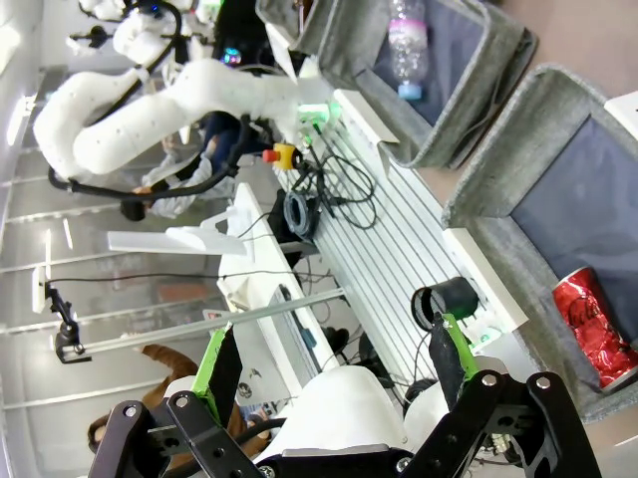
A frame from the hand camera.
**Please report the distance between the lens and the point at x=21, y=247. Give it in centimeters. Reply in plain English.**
Looking through the camera, the point at x=21, y=247 is about 220.2 centimetres away.

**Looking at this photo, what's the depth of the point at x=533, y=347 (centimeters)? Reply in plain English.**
The scene depth at the point at x=533, y=347 is 32.6 centimetres.

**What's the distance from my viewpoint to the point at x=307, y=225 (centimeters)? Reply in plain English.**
In camera coordinates, the point at x=307, y=225 has a depth of 103.7 centimetres.

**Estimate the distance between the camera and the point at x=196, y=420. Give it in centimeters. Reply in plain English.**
From where the picture was taken, the point at x=196, y=420 is about 8.6 centimetres away.

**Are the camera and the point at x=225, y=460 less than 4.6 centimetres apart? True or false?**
False.

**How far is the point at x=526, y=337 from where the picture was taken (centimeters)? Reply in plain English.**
The photo places the point at x=526, y=337 at a depth of 33.1 centimetres.

